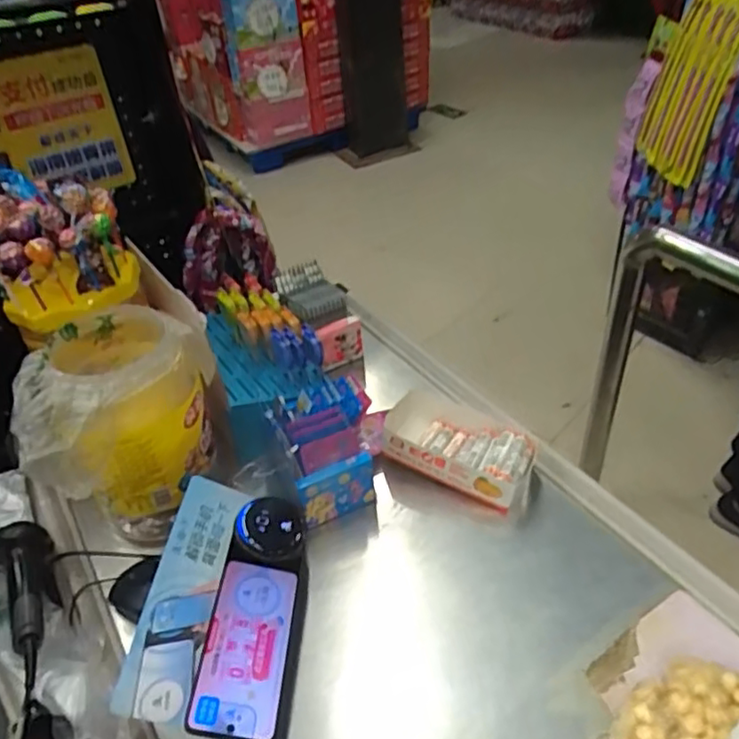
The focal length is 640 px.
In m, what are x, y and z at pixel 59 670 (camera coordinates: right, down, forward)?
(-0.289, 0.280, 0.596)

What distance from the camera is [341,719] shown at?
0.564 metres

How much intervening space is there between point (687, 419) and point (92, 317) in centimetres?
172.1

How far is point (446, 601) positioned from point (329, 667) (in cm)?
13.0

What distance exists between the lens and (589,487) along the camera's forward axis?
2.364ft

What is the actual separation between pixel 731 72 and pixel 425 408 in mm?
1223

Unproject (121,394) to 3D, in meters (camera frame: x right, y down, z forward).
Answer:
(-0.235, 0.024, 0.606)

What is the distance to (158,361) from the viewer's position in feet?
2.005

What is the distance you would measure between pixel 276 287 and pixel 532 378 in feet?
4.533

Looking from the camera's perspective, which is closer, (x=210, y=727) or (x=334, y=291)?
(x=210, y=727)

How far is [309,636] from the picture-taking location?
0.623 meters

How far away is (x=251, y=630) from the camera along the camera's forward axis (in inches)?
22.59

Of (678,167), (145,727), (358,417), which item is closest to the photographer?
(145,727)

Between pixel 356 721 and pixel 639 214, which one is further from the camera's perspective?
pixel 639 214

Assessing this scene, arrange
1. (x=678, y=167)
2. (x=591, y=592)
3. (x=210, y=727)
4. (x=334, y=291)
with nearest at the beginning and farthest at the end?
(x=210, y=727) → (x=591, y=592) → (x=334, y=291) → (x=678, y=167)

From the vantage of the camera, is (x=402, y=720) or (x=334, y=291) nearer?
(x=402, y=720)

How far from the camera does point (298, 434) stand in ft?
2.267

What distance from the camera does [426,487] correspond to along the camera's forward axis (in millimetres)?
764

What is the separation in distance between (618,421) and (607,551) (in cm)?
142.9

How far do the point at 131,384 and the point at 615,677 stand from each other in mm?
524

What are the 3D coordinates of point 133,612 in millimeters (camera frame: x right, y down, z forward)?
(-239, 246, 646)

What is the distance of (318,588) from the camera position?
669 mm

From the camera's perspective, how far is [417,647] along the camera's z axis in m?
0.606
